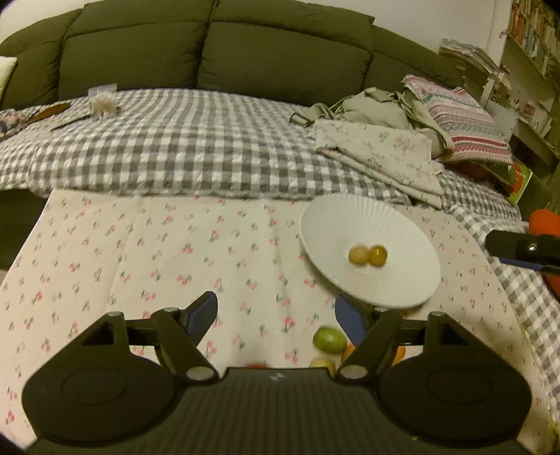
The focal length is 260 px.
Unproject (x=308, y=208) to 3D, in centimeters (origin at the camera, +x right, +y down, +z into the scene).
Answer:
(4.4, -3.8, 35.9)

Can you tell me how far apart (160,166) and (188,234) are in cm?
13.3

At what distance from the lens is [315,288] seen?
311mm

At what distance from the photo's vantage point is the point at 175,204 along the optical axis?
0.379 metres

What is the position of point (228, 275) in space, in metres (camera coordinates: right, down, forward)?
(-0.057, 0.047, 0.302)

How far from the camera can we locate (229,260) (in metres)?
0.319

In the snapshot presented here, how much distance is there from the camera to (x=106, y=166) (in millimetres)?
350

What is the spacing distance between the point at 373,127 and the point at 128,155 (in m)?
0.556

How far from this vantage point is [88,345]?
6.5 centimetres

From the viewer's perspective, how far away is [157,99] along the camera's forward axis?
1.975 feet

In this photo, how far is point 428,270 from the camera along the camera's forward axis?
32.4cm

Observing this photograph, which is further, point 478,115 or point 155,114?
point 478,115

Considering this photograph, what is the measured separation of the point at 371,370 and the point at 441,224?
0.491 meters

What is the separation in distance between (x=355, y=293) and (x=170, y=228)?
0.833ft

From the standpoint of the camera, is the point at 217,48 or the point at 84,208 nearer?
the point at 84,208

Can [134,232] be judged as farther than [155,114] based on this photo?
No

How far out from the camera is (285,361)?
237 millimetres
